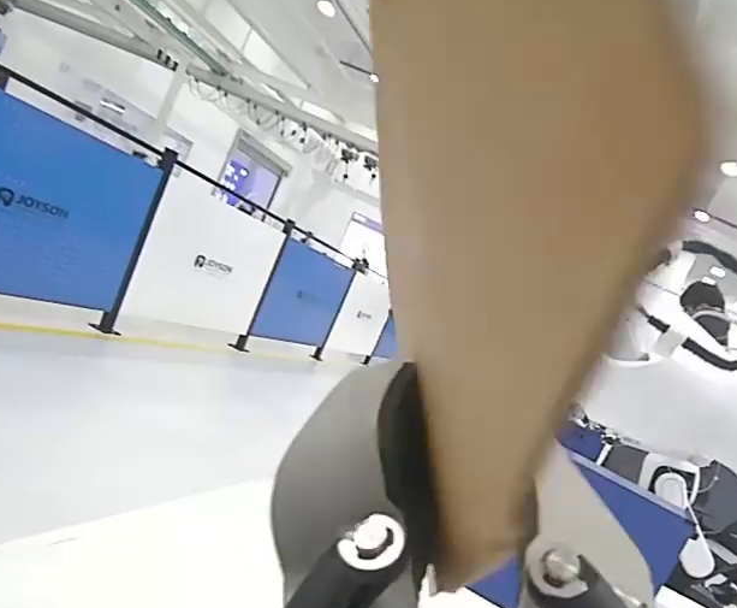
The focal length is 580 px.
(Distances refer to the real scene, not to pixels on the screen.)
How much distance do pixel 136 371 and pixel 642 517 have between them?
2.833 metres

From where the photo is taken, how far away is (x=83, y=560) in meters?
0.499

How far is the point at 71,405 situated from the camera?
100.57 inches

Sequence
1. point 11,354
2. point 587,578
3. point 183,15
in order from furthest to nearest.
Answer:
1. point 183,15
2. point 11,354
3. point 587,578

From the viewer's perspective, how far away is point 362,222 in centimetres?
661.8

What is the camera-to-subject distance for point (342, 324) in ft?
20.459

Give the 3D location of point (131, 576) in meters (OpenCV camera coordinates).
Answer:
(-0.211, 0.236, 0.501)

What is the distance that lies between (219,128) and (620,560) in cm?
641.3

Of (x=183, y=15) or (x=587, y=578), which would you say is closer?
(x=587, y=578)

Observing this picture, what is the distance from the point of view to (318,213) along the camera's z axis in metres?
6.458

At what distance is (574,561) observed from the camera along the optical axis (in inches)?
3.16

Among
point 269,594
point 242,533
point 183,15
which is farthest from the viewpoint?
point 183,15

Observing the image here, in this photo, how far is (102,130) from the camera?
3681mm

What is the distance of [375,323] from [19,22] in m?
3.854

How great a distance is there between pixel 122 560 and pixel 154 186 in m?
3.639

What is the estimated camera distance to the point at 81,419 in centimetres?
245.4

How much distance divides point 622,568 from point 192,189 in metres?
4.331

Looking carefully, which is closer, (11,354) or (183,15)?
(11,354)

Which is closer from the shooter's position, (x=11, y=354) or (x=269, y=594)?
(x=269, y=594)

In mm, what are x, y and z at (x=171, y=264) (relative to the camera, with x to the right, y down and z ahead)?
(-1303, -245, 4201)

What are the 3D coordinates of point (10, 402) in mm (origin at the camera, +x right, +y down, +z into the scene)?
(-1349, 375, 2325)

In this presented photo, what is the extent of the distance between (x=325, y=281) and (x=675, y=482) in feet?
13.092

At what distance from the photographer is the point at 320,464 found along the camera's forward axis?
0.344 feet
